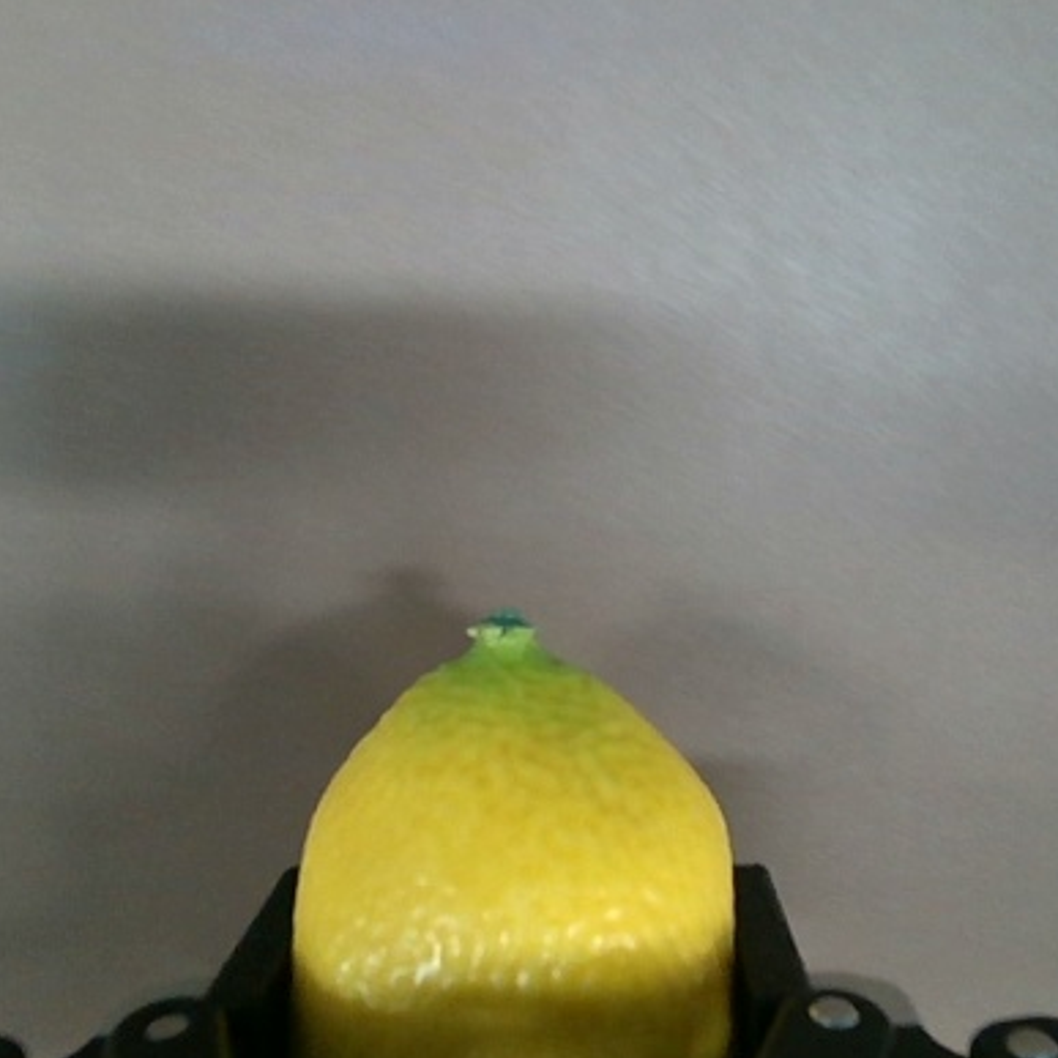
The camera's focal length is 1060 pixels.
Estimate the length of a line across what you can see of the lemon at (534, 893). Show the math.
True span: about 5.1 cm
Edges: (299, 893), (731, 893)
Span in the image = 731 - 299 = 432 px
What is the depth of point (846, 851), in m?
0.191
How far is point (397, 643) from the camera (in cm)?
17.9
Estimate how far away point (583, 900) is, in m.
0.113
